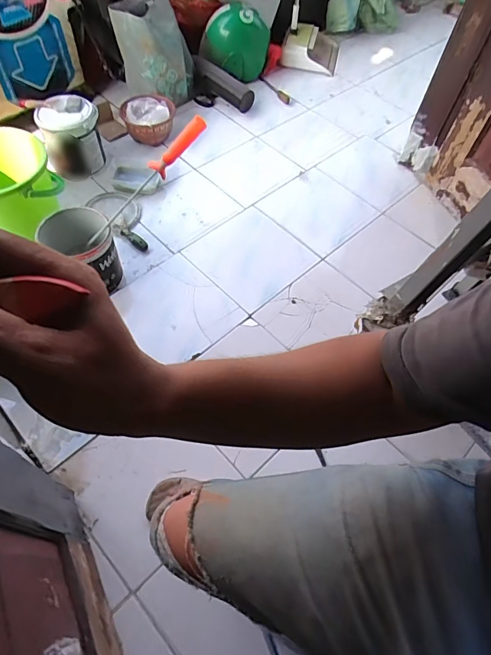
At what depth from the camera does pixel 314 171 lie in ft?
4.751

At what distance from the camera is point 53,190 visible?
1.165 metres

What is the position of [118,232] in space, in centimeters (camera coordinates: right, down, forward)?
(-39.1, -29.0, 130.8)

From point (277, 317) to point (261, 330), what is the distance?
0.054 meters

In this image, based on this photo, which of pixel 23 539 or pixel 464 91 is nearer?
pixel 23 539

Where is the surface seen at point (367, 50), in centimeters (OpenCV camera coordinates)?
(58.3, -132.4, 203.3)

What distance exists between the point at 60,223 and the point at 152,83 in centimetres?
76.4

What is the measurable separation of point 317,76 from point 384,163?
24.26 inches

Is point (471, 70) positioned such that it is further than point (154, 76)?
No

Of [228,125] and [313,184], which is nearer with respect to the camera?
[313,184]

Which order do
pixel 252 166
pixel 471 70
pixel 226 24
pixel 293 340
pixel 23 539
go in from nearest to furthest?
pixel 23 539 → pixel 293 340 → pixel 471 70 → pixel 252 166 → pixel 226 24

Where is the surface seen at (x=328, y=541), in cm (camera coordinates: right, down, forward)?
(7.1, 18.3, 36.4)

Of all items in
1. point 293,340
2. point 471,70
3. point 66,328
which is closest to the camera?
point 66,328

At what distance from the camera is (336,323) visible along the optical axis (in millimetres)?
1110

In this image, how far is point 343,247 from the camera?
4.158 feet

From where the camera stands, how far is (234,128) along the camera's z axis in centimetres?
161.6

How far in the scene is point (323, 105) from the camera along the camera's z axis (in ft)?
5.624

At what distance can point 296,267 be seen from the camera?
4.030ft

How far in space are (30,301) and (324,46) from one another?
221.0cm

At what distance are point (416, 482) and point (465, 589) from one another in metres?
0.084

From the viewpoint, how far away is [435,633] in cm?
32.9

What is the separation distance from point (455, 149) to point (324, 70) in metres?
0.851

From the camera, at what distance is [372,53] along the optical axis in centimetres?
202.6
